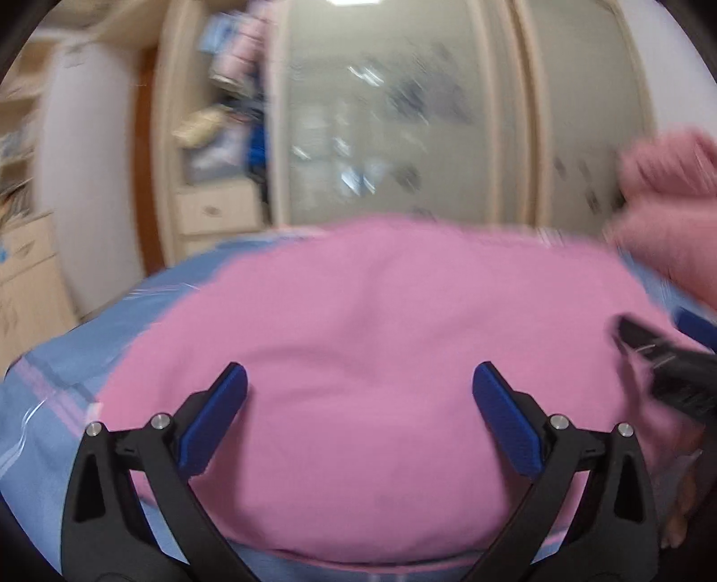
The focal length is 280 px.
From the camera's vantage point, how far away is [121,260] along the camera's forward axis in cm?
136.1

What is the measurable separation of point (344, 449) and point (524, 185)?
1032mm

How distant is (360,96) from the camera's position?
2.433 ft

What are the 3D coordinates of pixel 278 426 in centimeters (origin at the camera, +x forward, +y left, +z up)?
(10.3, 3.4, -6.0)

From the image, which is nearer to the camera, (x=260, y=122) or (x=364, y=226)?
(x=364, y=226)

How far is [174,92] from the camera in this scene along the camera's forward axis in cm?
75.9

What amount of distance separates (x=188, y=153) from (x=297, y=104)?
0.536 m

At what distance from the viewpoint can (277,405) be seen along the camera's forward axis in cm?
11.1

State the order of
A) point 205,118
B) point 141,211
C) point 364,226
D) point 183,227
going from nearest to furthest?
point 364,226, point 205,118, point 183,227, point 141,211

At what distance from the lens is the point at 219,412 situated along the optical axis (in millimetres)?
83

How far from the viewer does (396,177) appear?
0.841 meters

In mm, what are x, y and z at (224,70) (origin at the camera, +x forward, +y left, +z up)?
(678, 485, 782)

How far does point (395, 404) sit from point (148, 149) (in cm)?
205.2

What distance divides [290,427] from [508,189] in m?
1.004

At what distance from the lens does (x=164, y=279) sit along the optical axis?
1.439 ft

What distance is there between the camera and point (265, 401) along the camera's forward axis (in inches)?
4.40

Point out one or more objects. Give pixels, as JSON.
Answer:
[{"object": "large pink fabric garment", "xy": [358, 358]}]

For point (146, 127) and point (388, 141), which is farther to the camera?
point (146, 127)
